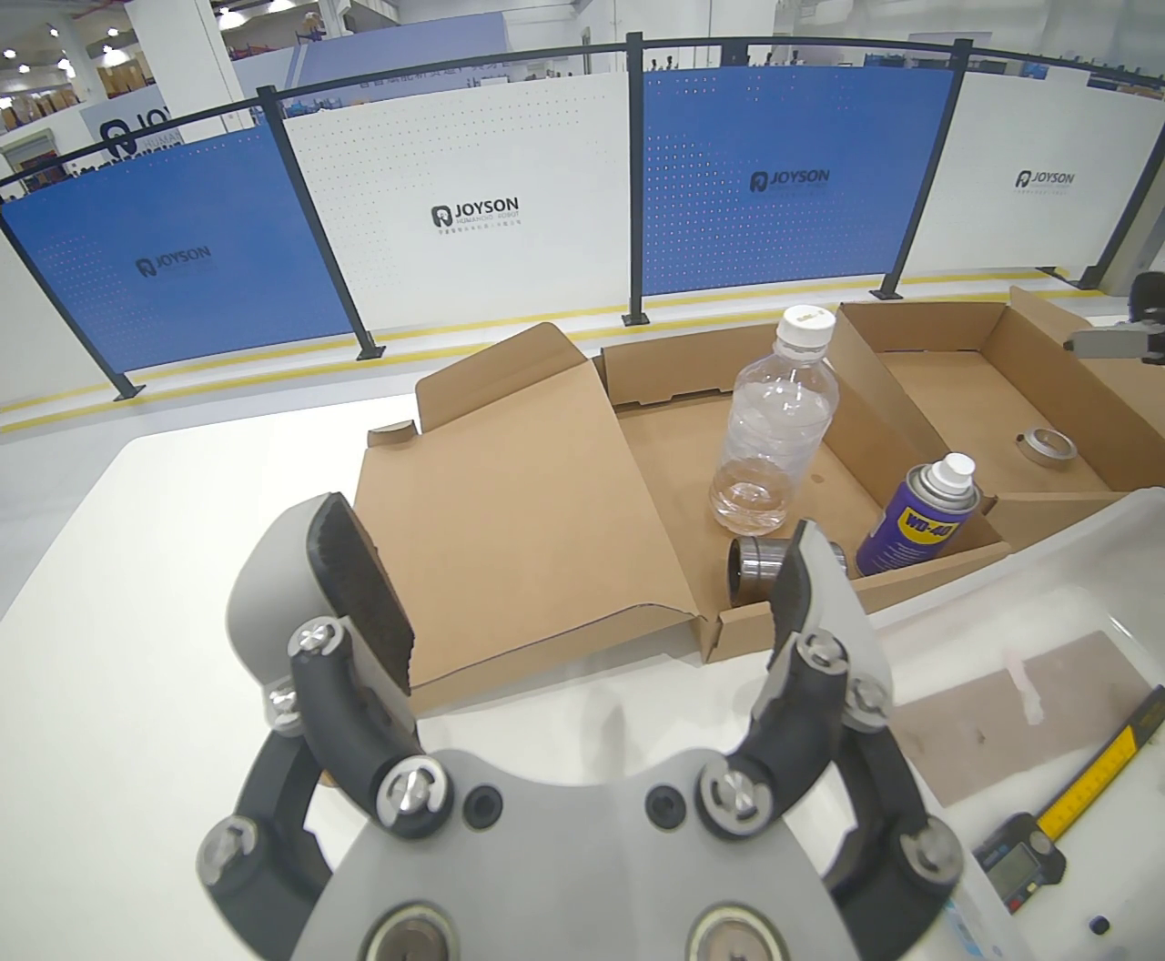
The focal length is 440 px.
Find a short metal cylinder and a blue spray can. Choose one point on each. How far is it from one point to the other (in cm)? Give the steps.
Short metal cylinder: pixel (754, 559), depth ~ 29.7 cm
Blue spray can: pixel (936, 499), depth ~ 26.3 cm
Difference in the image plane ~ 11.1 cm
Depth difference = 29.7 - 26.3 = 3.4 cm
Straight-line distance = sqrt(difference in the image plane**2 + depth difference**2) = sqrt(11.1**2 + 3.4**2) = 11.6 cm
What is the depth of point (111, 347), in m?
2.16
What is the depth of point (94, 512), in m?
0.46
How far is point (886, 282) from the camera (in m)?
2.26
